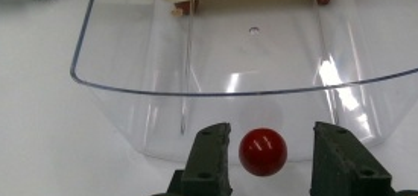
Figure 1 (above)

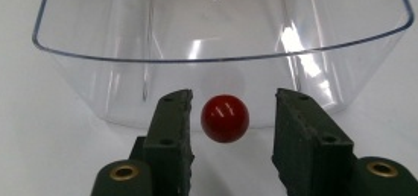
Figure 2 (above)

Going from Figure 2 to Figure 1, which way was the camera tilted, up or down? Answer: Up
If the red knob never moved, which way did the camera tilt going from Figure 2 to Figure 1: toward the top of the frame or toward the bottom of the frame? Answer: Toward the top of the frame
